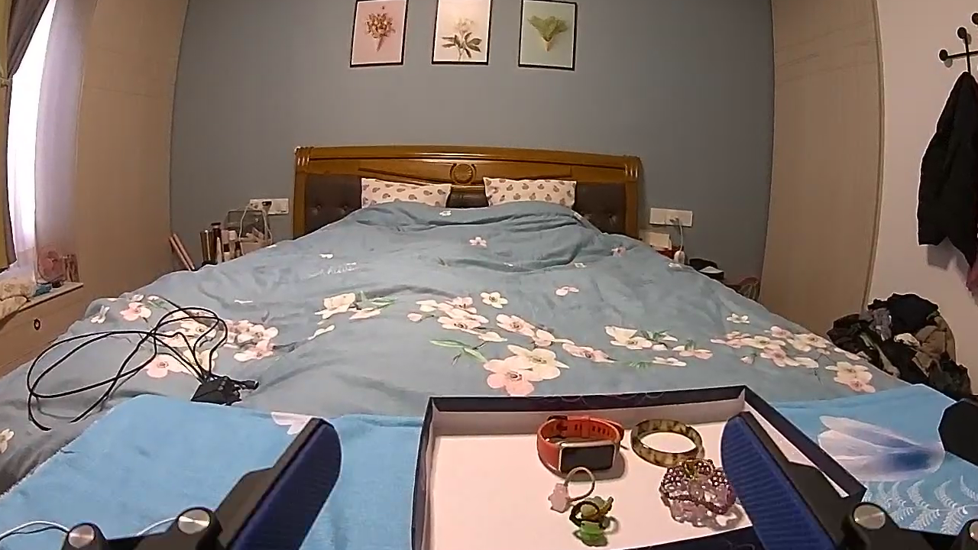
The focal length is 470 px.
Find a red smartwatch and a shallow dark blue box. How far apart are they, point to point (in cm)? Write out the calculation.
Red smartwatch: at (561, 449), depth ≈ 32.7 cm
Shallow dark blue box: at (484, 528), depth ≈ 26.8 cm
Gap across the image ≈ 6.2 cm
Depth gap = 32.7 - 26.8 = 5.9 cm
Total distance = √(gap across the image² + depth gap²) = √(6.2² + 5.9²) = 8.6 cm
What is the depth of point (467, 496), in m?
0.300
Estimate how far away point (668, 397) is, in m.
0.409
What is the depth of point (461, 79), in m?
2.260
